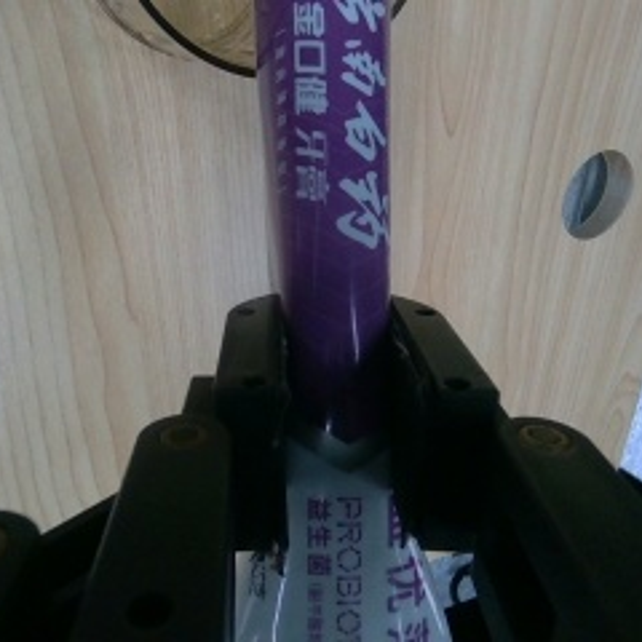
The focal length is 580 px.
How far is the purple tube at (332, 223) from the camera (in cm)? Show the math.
Physical span ~ 1.7 cm
Endpoints: (274, 223), (389, 223)
Span in the image = 389 - 274 = 115 px
Distance from the camera = focal length * physical span / span in the image = 580 * 1.7 / 115 = 8.6 cm
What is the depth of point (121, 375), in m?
0.265
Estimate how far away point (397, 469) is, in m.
0.087
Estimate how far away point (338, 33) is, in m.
0.078
